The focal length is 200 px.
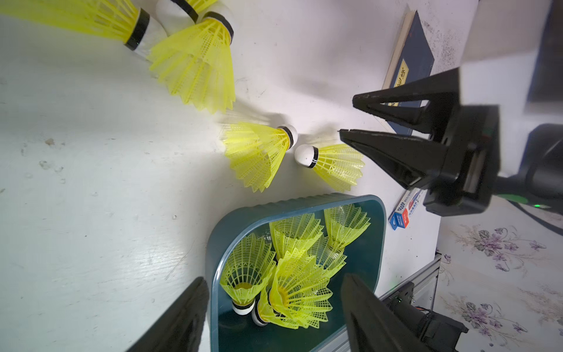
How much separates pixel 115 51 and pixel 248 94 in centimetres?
10.7

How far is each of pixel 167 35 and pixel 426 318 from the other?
2.036ft

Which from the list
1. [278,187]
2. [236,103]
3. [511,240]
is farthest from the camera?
[511,240]

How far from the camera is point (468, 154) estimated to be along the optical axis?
0.442ft

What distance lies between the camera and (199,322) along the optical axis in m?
0.086

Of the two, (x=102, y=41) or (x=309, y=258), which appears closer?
(x=102, y=41)

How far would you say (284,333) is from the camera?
236 millimetres

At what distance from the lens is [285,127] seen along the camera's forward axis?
0.210m

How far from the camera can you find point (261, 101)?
21.3cm

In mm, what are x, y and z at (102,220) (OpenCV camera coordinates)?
(-138, 34, 155)

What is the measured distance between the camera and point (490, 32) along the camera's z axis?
1.803 ft

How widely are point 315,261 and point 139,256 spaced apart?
0.172 meters

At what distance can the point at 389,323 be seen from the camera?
0.212 ft

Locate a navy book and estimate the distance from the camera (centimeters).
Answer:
(411, 61), 35.4 centimeters

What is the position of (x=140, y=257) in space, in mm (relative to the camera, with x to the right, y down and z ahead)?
(-122, 70, 174)

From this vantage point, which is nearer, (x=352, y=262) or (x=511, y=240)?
(x=352, y=262)

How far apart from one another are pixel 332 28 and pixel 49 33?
0.870ft

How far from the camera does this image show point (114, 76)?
0.479 feet
